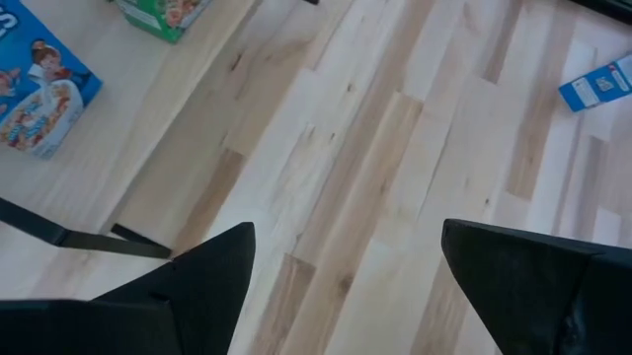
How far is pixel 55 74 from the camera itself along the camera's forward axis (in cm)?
19.9

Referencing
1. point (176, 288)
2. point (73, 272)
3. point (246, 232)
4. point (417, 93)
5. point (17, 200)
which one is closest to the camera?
point (176, 288)

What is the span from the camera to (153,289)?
6.3 centimetres

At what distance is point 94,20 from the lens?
25.8cm

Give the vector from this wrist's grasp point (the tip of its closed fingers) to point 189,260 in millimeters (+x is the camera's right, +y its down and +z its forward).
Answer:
(-41, 0, -33)

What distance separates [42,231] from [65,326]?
0.19 meters

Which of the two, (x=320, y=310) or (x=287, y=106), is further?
(x=287, y=106)

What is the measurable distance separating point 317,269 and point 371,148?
6.62 inches

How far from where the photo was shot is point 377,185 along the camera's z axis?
403mm

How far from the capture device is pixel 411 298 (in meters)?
0.37

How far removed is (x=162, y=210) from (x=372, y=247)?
249 millimetres

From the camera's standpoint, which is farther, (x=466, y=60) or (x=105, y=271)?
(x=466, y=60)

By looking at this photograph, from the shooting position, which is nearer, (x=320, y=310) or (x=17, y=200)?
(x=17, y=200)

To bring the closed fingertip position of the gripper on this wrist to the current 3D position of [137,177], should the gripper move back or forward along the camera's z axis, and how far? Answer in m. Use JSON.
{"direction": "forward", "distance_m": 0.121}

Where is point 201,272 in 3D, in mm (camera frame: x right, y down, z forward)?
(-26, 20, 71)

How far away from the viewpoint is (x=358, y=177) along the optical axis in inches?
15.92

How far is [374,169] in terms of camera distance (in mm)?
410

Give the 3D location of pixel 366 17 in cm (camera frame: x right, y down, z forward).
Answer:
(7.1, -24.4, 47.4)

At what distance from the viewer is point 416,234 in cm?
39.1

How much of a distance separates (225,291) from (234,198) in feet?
1.01

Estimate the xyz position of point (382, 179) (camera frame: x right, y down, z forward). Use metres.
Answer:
(0.080, -0.001, 0.406)

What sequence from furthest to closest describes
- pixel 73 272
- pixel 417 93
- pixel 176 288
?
pixel 417 93
pixel 73 272
pixel 176 288

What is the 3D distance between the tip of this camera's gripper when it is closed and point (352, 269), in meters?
0.28

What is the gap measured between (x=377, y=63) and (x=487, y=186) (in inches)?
8.87

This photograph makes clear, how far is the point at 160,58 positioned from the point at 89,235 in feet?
0.47

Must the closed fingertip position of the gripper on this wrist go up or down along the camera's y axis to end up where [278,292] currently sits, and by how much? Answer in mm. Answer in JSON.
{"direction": "down", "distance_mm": 105}

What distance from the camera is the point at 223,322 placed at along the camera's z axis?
0.08 metres
